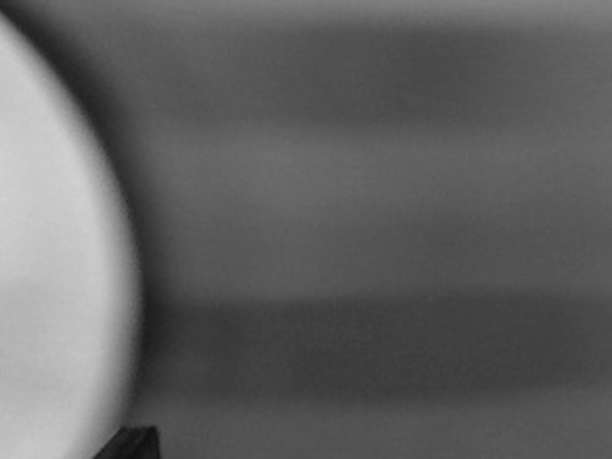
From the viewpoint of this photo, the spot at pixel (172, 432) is 26.3 cm away.
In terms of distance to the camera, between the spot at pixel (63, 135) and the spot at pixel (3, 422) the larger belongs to the spot at pixel (3, 422).
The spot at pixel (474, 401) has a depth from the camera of 24.9 cm.
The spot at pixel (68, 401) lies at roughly 25.0 cm from the camera.
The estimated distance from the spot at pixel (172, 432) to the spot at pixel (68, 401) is 3.2 cm.
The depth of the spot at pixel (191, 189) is 23.8 cm.
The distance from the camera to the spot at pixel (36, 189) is 23.5 cm.
